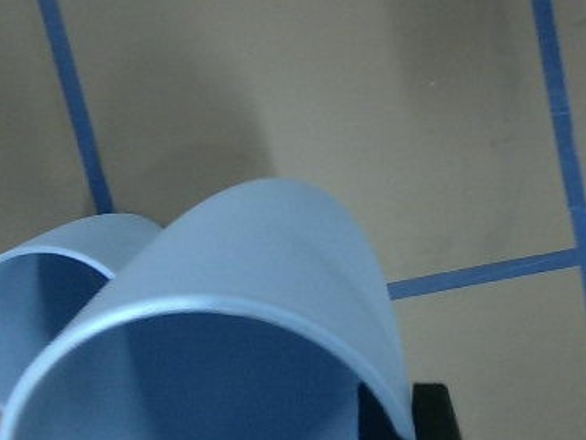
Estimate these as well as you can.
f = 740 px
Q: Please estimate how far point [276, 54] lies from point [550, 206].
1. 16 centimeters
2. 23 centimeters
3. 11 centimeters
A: 1
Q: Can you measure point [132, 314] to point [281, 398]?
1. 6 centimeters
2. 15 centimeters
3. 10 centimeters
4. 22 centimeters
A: 3
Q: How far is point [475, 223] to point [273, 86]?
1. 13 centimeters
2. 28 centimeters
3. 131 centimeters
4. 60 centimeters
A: 1
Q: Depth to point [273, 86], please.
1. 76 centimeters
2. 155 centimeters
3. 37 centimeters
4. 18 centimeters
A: 3
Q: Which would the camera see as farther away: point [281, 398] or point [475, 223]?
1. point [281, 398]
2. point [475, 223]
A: 2
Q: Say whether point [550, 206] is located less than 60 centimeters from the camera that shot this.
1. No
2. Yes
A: 2
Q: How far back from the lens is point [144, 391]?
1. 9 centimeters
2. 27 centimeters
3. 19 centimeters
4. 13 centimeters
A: 3
